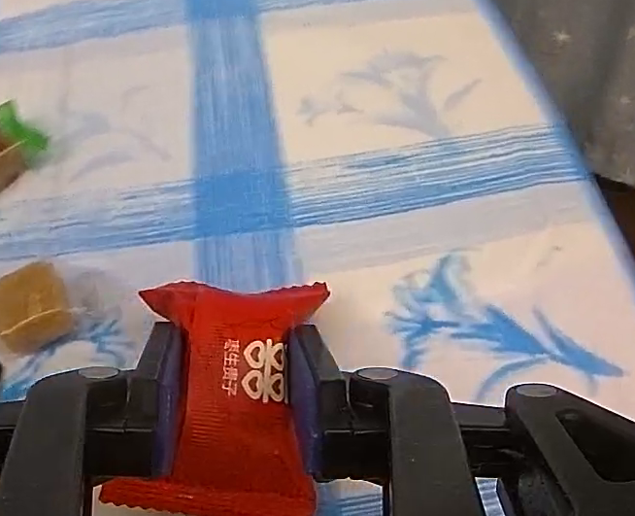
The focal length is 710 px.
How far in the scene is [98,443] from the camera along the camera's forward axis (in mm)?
89

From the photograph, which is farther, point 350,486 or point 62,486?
point 350,486

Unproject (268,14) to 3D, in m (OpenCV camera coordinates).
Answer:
(-0.019, -0.097, 0.281)

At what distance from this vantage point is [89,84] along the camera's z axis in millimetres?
259

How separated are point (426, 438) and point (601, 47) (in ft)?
3.56

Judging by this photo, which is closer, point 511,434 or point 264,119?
point 511,434

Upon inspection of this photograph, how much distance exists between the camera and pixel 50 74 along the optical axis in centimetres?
26.4

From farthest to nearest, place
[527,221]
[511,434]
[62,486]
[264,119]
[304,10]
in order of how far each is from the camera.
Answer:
1. [304,10]
2. [264,119]
3. [527,221]
4. [511,434]
5. [62,486]

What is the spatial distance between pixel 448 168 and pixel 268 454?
0.13 m

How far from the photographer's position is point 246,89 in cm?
25.5

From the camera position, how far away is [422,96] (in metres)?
0.25

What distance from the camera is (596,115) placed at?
1.12m

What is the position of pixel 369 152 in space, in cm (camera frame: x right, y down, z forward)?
(1.7, -3.4, 23.6)

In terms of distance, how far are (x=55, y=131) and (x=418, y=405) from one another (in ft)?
0.65

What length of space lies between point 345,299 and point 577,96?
1.03 metres

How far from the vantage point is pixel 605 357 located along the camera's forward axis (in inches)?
7.39

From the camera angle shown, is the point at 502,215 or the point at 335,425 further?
the point at 502,215

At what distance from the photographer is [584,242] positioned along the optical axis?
0.692 feet

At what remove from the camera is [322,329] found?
0.20 meters

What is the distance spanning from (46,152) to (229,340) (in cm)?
13.8

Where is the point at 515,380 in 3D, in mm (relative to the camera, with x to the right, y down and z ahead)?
(52, 33, 185)

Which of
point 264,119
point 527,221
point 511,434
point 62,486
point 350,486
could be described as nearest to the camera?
point 62,486

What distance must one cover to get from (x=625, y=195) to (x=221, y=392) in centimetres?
121.8
